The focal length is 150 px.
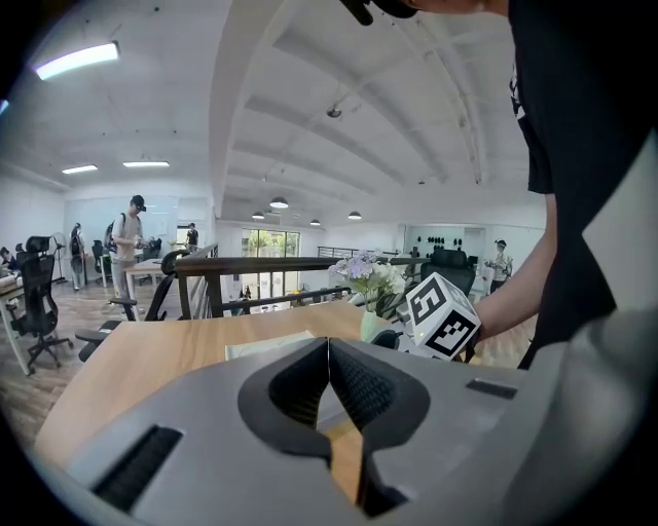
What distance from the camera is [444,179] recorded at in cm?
398.3

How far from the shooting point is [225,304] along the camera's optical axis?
0.69 m

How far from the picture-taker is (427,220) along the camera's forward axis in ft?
16.01

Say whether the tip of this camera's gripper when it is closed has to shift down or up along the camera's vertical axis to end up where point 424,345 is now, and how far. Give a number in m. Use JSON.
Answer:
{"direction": "down", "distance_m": 0.041}

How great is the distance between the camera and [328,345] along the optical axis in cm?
10.2

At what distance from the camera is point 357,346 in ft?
0.31

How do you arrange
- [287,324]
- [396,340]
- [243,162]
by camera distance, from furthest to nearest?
[243,162]
[287,324]
[396,340]

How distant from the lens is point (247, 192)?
5285mm

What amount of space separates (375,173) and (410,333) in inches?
222.27

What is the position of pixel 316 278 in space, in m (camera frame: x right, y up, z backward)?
(-0.479, -0.607, -6.168)

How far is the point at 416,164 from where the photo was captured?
12.346ft

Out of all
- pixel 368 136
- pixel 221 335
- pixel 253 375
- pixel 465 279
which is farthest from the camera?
pixel 368 136

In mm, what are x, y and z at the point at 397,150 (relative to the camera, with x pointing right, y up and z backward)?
(1803, 2962, -3324)

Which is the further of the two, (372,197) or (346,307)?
(372,197)

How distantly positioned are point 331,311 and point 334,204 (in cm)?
679.9

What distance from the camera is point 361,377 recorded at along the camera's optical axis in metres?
0.07

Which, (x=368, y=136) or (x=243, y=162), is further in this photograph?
(x=243, y=162)

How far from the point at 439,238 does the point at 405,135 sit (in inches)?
168.44

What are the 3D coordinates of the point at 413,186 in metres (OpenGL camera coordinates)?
(3.124, 2.831, -4.909)

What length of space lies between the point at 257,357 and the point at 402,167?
562.9 cm

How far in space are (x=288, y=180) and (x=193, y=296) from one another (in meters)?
5.29

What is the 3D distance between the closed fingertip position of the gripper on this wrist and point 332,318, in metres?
0.66

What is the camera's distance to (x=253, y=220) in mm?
5750

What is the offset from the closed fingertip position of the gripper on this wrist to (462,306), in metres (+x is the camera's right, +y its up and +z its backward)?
(0.139, 0.006, -0.027)

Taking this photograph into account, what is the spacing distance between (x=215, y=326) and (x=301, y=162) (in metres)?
4.84

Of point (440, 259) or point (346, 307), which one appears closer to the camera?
point (346, 307)

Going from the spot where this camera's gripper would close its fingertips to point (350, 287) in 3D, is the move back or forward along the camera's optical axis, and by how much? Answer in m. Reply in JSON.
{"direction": "forward", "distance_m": 0.418}
